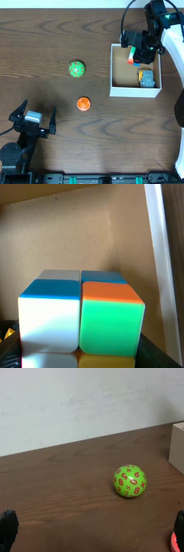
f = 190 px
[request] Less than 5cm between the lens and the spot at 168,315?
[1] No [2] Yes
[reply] [1]
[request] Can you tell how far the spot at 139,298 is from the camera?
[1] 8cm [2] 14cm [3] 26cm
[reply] [1]
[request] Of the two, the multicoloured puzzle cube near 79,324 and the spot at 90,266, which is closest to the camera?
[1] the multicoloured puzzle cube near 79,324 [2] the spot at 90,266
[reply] [1]
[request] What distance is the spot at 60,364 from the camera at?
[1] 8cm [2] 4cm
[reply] [1]
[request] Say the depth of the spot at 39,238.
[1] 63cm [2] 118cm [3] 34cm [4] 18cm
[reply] [4]
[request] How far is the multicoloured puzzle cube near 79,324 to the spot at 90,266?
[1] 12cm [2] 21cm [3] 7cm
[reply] [1]
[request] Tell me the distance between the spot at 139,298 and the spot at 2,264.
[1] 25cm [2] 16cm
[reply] [2]
